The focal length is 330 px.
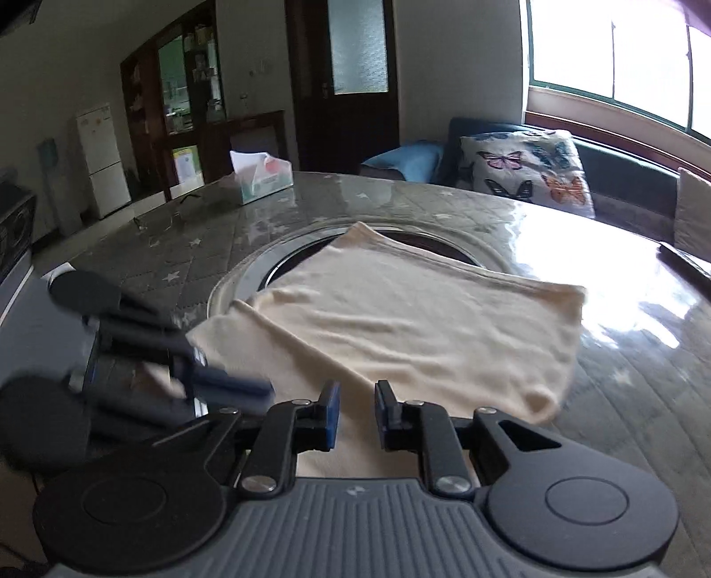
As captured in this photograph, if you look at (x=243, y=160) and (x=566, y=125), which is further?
(x=566, y=125)

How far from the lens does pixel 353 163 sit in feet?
7.852

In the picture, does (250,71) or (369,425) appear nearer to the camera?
(369,425)

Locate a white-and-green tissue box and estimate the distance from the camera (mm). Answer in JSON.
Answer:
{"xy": [262, 178], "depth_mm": 566}

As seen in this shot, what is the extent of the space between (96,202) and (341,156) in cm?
315.3

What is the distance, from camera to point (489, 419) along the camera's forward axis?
0.269 ft

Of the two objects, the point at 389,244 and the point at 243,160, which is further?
the point at 243,160

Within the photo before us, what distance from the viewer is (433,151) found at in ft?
5.122

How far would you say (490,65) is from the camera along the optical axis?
141.3cm

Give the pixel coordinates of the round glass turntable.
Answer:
[249, 276]

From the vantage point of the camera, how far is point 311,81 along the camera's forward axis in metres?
2.162

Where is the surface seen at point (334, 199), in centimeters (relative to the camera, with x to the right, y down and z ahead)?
(-3.7, -18.9, 55.2)

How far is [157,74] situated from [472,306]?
4931 millimetres

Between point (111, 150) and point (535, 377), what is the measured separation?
4.662m

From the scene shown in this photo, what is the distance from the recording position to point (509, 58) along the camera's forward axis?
4.363 feet

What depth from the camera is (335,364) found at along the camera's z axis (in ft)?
0.699

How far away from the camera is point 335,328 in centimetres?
28.0

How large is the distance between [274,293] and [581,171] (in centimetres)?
165.4

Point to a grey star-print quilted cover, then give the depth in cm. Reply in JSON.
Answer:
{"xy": [622, 356], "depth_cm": 22.5}

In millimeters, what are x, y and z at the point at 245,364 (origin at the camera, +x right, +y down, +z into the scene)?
(-79, 40, 227)
